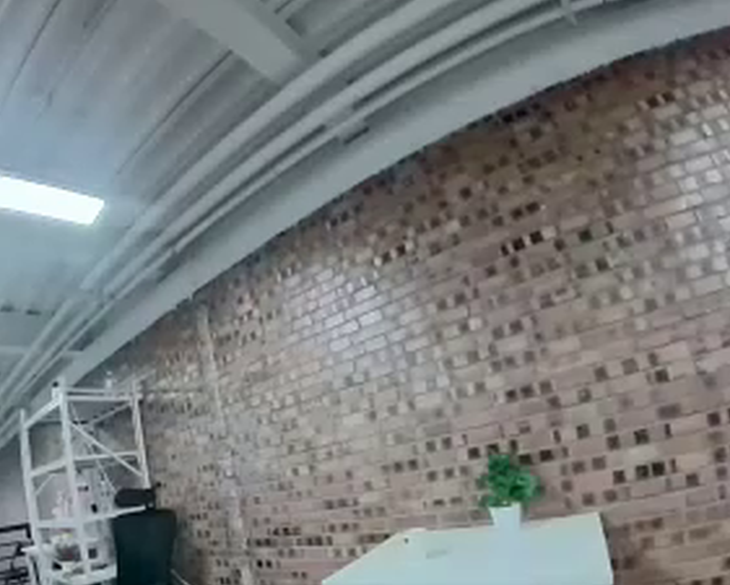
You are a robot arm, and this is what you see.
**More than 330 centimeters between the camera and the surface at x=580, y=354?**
No

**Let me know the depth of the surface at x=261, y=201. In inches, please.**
About 92.0 inches from the camera.

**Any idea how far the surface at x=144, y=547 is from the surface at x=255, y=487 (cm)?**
Roughly 79.8 centimeters in a straight line.

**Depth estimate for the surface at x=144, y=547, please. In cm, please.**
It's about 168.2 centimeters away.

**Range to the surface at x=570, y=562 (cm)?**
It's about 81.0 centimeters away.

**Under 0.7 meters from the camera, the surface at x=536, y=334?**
No

